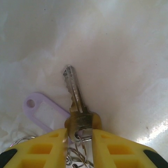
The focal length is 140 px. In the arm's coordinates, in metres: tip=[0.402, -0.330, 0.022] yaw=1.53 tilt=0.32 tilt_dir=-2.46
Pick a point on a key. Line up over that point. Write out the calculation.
Key: pixel (76, 95)
Going straight down, the gripper lands at: (80, 133)
Offset right in the picture ≈ -0.003 m
Offset up in the picture ≈ 0.027 m
Picture right, in the arm's axes = (cos(yaw), sin(yaw)) = (cos(1.53), sin(1.53)) = (0.041, 0.999)
Picture up, in the arm's axes = (-sin(yaw), cos(yaw)) = (-0.999, 0.041)
Move = offset right × picture right + offset up × picture up = -0.003 × (0.041, 0.999) + 0.027 × (-0.999, 0.041) = (-0.027, -0.002) m
Goal = tip + move = (0.402, -0.330) + (-0.027, -0.002) = (0.375, -0.332) m
Distance to move = √((-0.027)² + (-0.002)²) = 0.027 m
Already lined up (within 0.02 m)? 0.027 ≥ 0.02, so no
